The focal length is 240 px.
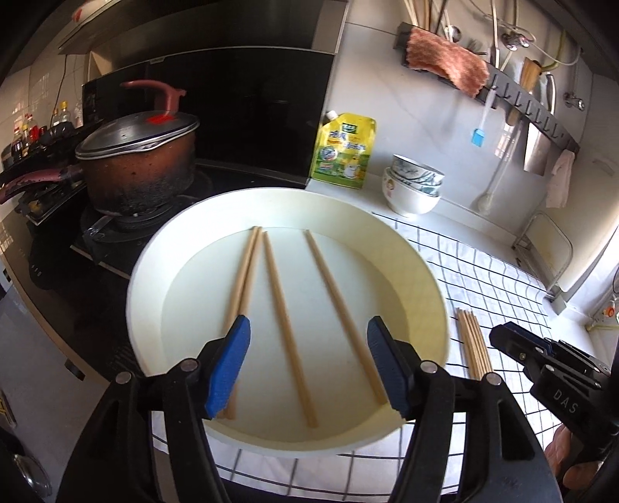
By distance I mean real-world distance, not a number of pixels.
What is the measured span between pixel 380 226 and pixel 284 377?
207mm

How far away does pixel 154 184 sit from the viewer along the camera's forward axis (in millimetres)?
235

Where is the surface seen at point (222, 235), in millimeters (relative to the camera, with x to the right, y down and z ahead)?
(-111, -31, 288)

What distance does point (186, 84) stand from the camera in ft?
1.267

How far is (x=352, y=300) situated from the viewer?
0.257m

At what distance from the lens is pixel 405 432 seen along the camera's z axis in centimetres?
17.1

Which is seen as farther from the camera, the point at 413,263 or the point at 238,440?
the point at 413,263

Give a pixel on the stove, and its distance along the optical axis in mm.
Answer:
[116,228], 251 mm

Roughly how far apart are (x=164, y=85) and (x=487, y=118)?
2.182ft

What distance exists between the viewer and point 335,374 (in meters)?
0.189

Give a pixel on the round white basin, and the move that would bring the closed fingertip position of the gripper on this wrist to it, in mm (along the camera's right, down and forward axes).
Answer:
(433, 286), offset (129, -7, 89)

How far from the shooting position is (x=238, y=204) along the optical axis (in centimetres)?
28.1

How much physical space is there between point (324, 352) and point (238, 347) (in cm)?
12.5

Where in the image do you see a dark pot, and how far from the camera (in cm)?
[135, 166], 20.2 cm

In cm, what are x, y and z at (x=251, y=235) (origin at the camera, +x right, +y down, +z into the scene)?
(-7.4, -3.1, 29.7)

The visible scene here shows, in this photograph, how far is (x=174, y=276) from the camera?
0.228m

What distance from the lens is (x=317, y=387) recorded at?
177 millimetres

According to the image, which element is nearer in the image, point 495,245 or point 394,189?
point 394,189

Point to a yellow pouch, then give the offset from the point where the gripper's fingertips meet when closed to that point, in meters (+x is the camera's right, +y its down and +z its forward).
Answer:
(344, 151), offset (0.083, -0.285, 0.374)

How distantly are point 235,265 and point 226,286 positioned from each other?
32mm

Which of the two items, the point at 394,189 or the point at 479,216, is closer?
the point at 394,189
